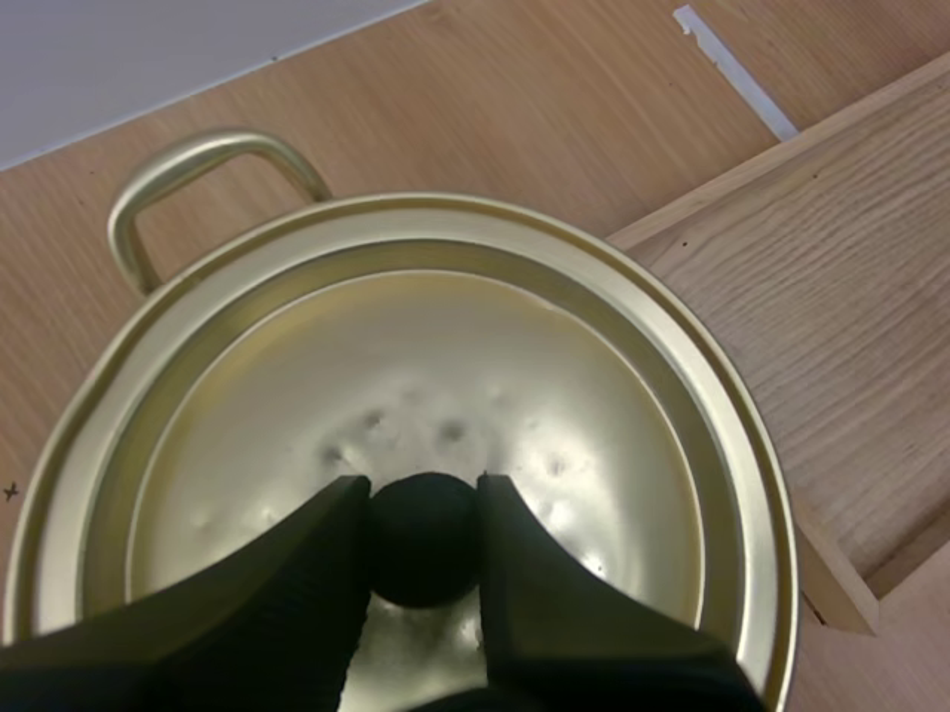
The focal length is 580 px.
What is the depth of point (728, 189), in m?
0.229
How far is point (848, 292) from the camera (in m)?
0.239
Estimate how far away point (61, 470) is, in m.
0.124
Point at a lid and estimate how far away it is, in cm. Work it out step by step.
Position in the image: (383, 337)
Edges: (71, 404), (776, 464)
Size in the image = √((776 − 71)² + (464 − 404)²) = 708 px
True size ≈ 16.8 cm
Distance = focal length × true size / size in the image = 580 × 16.8 / 708 = 13.8 cm
